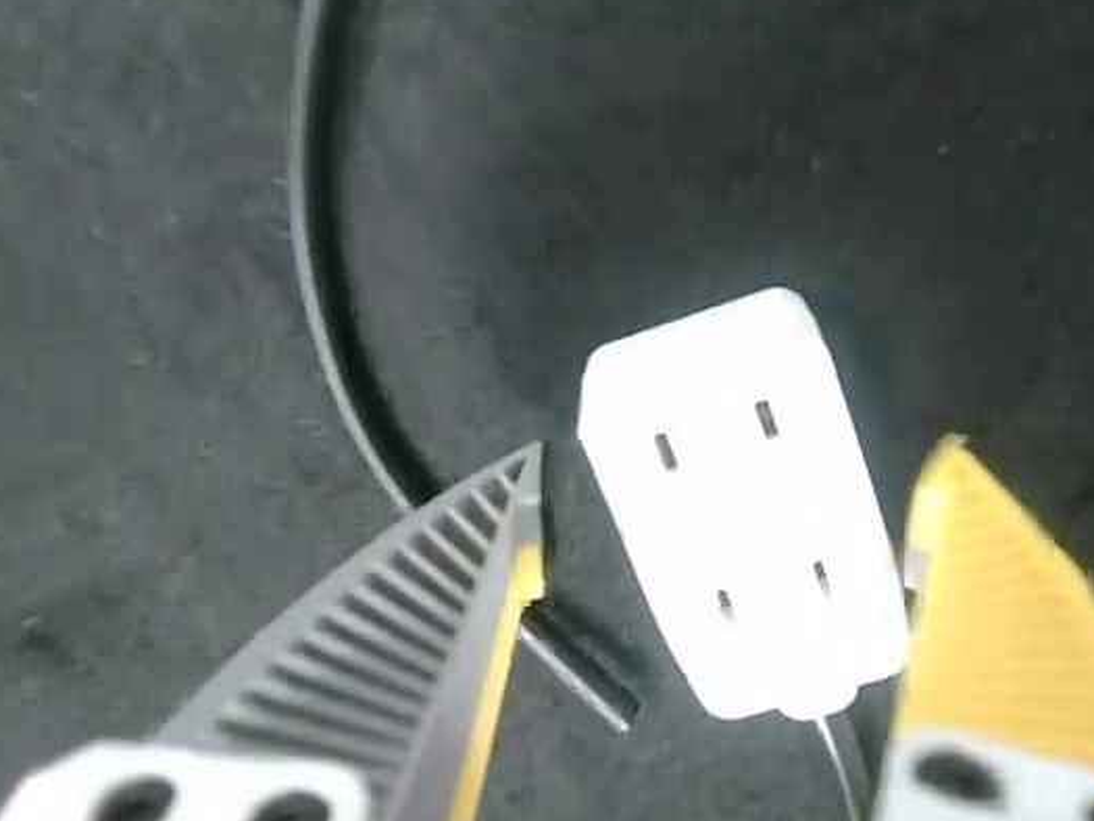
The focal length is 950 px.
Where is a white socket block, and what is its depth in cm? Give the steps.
Pixel: (744, 507)
Edges: (678, 321), (816, 719)
Apparent size = √((816 - 678)² + (719 - 321)²) = 421 px
Actual size ≈ 5.5 cm
Depth = focal length · actual size / apparent size = 950 · 5.5 / 421 = 12.4 cm
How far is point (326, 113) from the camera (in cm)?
11.7
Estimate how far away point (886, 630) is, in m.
0.120
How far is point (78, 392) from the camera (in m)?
0.131
